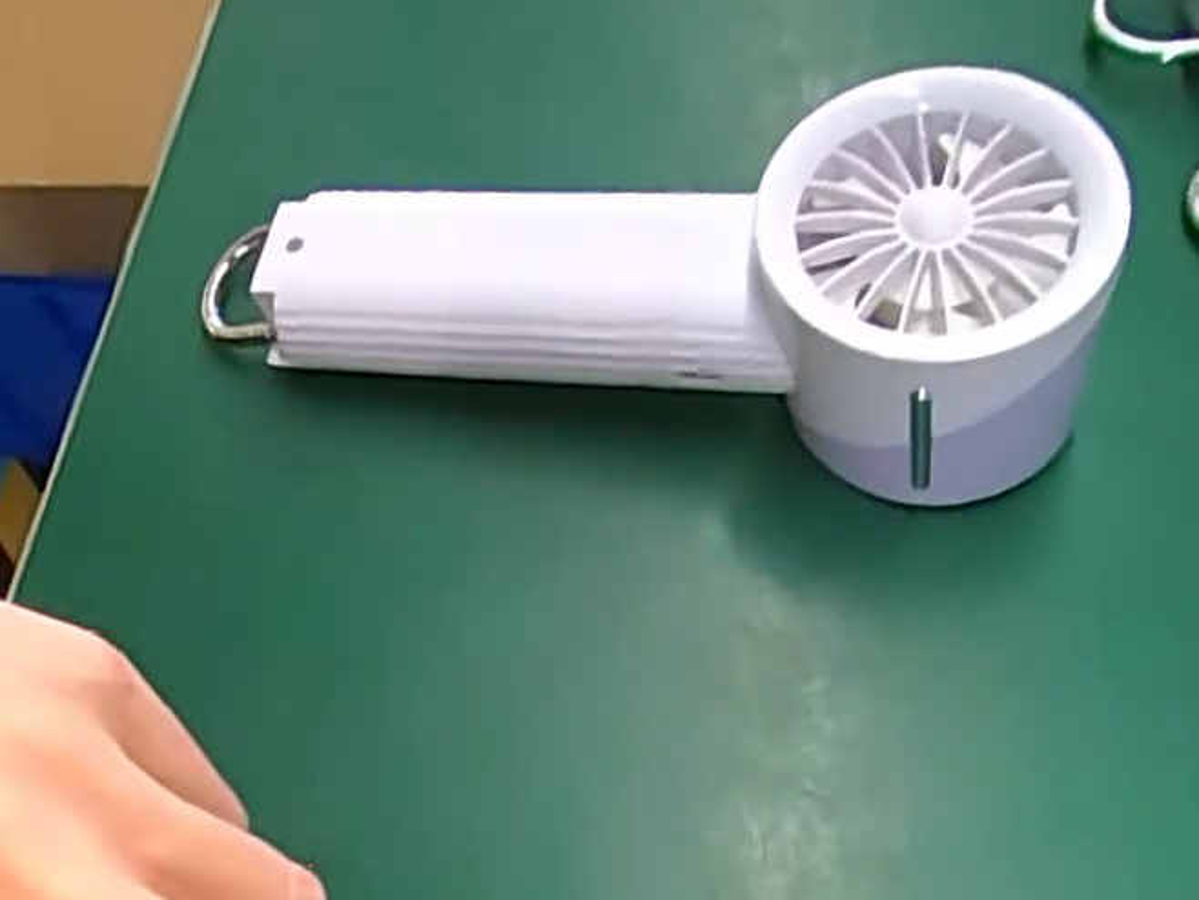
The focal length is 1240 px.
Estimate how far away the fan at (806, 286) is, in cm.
26.0
